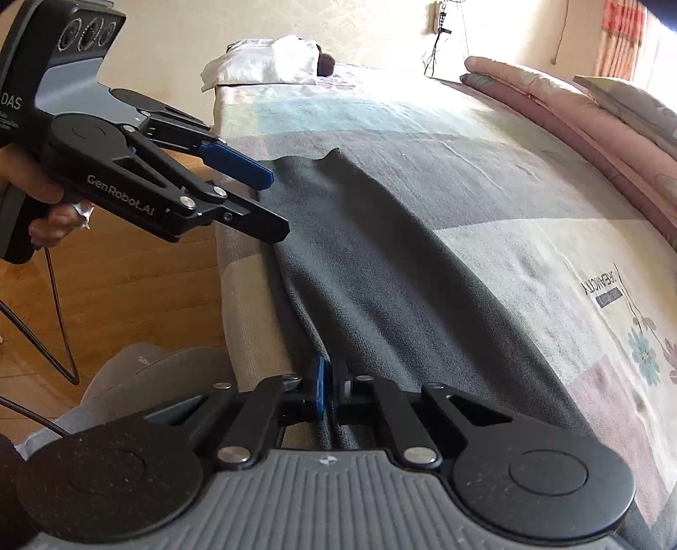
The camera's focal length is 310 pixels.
Prompt: From this vantage point, how far off is the spot at pixel 268,267?
1) 345 mm
2) 223 mm
3) 143 mm
4) 536 mm
Response: 2

Prompt: How far back from the lens is the spot at pixel 322,131?
1) 110 mm
2) 402 mm
3) 211 mm
4) 58 mm
Response: 2

Prompt: Is the distance from the camera to the spot at pixel 298,284 greater than the distance to the spot at pixel 404,397?
1) Yes
2) No
Response: 1

Prompt: Is the spot at pixel 546,295 nearer to the camera than the spot at pixel 280,144, or the other way round?
1) the spot at pixel 280,144
2) the spot at pixel 546,295
Response: 2

Prompt: How far is the spot at pixel 331,108 from me, looking through this camera?
1) 277 mm
2) 481 mm
Response: 2

Prompt: From the spot at pixel 404,397, how far is the spot at pixel 322,131?
1) 736 mm
2) 2404 mm
3) 1330 mm
4) 407 mm
Response: 4

